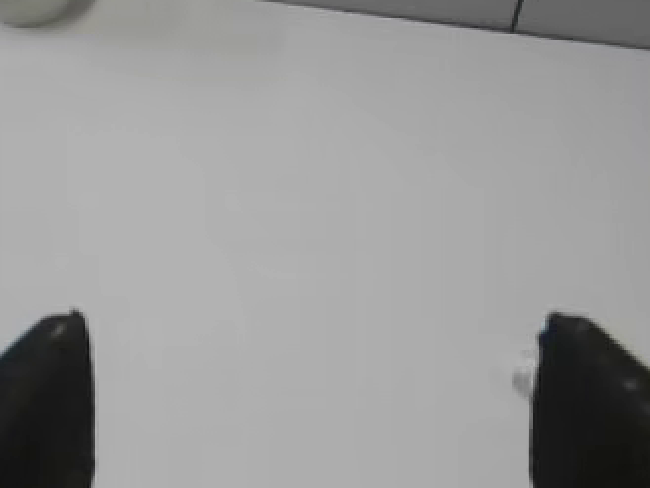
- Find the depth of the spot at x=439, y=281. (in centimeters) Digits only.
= 53.5
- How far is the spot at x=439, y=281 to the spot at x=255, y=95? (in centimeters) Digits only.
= 18.8
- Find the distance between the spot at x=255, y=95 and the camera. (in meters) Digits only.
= 0.634
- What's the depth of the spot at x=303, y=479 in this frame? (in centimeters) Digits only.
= 44.3
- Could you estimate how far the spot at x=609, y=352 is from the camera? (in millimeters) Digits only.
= 108
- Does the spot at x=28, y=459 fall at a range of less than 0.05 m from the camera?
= no
